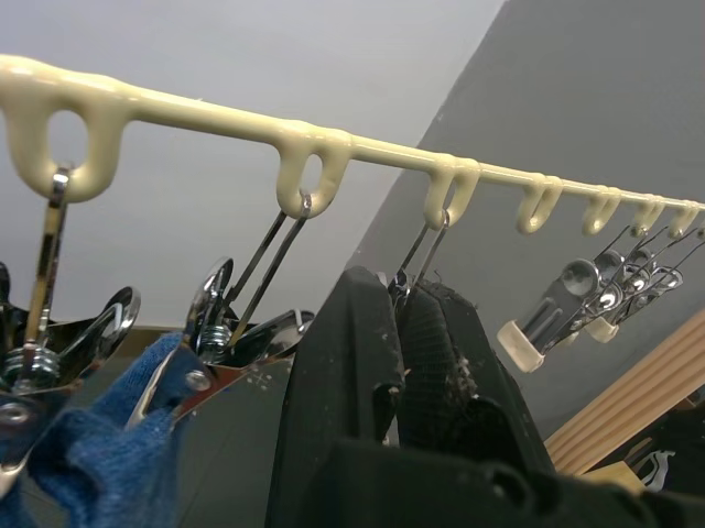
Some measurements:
- Taking pixel [681, 129] as the closer one, how much farther is pixel [454, 46]?
A) 12.2 centimeters
B) 26.5 centimeters
- B) 26.5 centimeters
- closest to cam between pixel [324, 363] and pixel [32, 398]?
A) pixel [32, 398]
B) pixel [324, 363]
- B) pixel [324, 363]
- What's the distance between pixel [112, 100] and pixel [13, 144]? [centimetres]
- 1.8 centimeters
- If I'm looking through this camera, how far away is pixel [112, 100]?
A) 7.2 centimeters
B) 15.7 centimeters
- A) 7.2 centimeters
